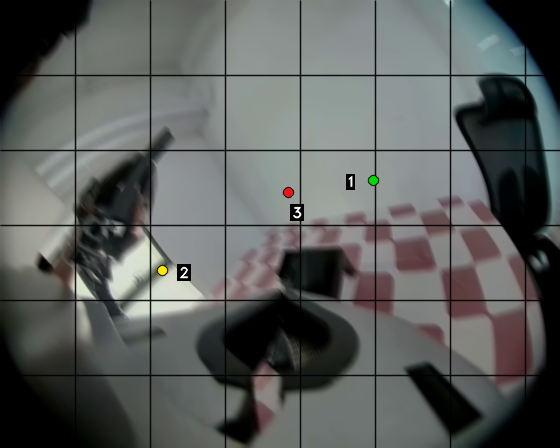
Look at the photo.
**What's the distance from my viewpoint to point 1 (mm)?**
About 756 mm

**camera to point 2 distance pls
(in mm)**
About 1079 mm

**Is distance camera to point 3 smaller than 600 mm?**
No

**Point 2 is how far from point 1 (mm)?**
About 2060 mm

